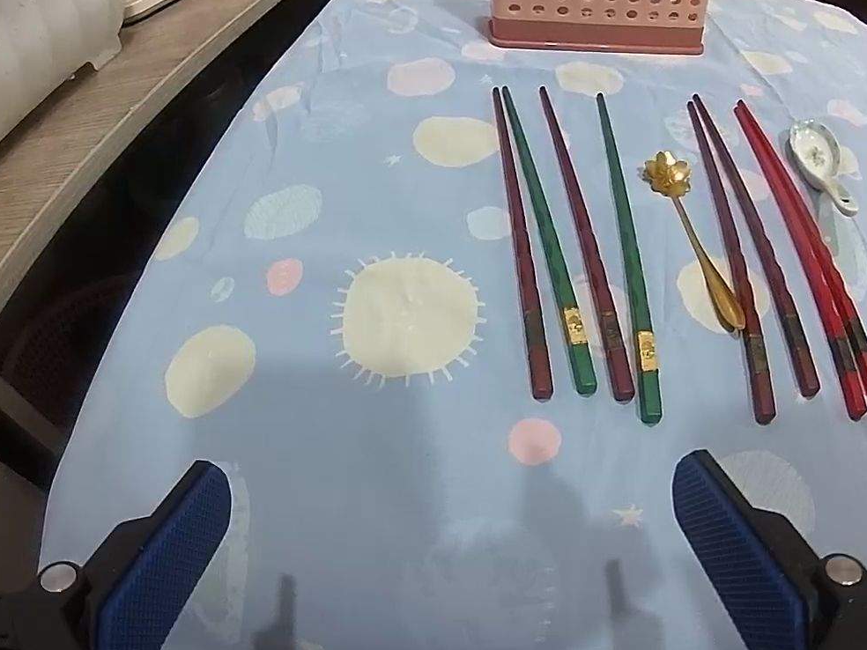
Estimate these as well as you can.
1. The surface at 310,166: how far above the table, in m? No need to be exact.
0.00
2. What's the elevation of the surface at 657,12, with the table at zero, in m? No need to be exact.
0.03
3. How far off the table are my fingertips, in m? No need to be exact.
0.06
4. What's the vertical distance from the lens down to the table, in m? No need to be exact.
0.18
